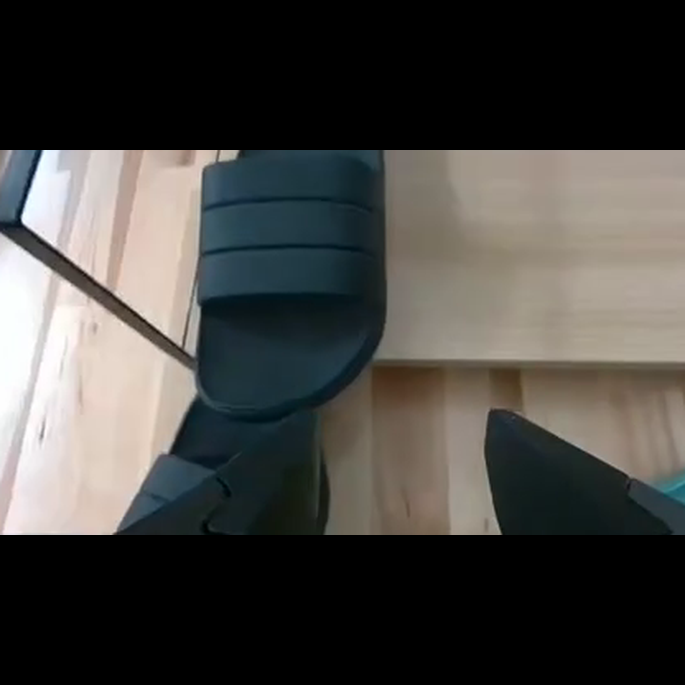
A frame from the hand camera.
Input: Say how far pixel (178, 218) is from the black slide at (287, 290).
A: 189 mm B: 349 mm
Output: A
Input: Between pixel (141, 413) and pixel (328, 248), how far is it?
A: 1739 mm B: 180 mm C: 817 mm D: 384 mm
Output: B
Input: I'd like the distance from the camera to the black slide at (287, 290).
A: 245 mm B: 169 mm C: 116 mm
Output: A
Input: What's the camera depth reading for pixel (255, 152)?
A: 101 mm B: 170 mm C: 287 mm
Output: C
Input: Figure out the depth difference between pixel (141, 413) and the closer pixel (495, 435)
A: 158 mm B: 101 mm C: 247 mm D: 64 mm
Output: C
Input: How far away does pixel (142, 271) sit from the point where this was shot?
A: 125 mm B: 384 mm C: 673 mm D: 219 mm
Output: B
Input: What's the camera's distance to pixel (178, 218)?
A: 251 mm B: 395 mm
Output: B
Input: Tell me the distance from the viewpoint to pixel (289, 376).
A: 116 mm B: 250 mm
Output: B
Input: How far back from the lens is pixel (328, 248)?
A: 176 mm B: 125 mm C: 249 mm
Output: C
